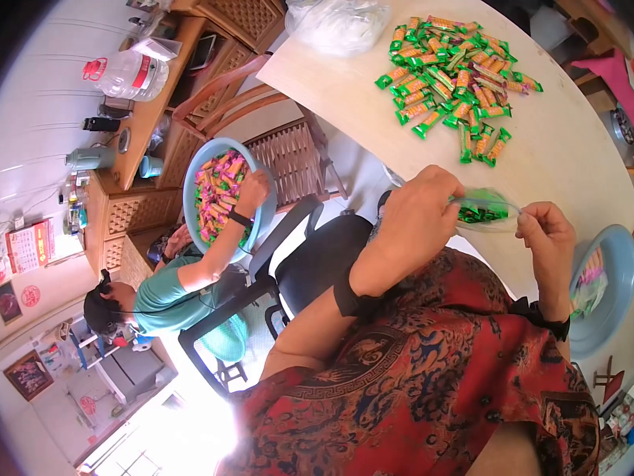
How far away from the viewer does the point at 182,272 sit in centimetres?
65.9

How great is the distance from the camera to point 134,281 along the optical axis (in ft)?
3.870

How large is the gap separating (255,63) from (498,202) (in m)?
0.673

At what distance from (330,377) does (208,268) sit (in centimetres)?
60.5

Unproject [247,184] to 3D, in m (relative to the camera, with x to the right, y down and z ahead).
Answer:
(-0.205, -0.157, 0.686)

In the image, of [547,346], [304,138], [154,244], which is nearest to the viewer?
[547,346]

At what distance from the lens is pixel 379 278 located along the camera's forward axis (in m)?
0.227

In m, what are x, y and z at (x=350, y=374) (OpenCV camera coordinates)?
(0.024, 0.101, 0.159)

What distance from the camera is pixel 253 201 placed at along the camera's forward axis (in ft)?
2.267

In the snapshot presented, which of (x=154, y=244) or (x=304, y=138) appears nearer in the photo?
(x=304, y=138)

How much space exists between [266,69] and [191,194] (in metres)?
0.591

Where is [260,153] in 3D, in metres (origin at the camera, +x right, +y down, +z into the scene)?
(-0.229, -0.337, 0.918)

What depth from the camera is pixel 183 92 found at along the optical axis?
105.1cm

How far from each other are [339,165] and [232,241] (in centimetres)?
73.7

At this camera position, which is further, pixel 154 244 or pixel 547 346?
pixel 154 244

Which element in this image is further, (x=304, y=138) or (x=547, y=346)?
(x=304, y=138)

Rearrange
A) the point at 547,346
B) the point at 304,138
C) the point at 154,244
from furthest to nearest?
the point at 154,244
the point at 304,138
the point at 547,346

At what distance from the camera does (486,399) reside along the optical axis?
0.395 feet

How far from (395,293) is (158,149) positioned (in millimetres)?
1576

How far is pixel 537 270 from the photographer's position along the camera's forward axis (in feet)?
0.634

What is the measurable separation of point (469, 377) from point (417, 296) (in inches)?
5.57

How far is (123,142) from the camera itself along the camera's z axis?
0.972m

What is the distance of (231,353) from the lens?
64.03 inches
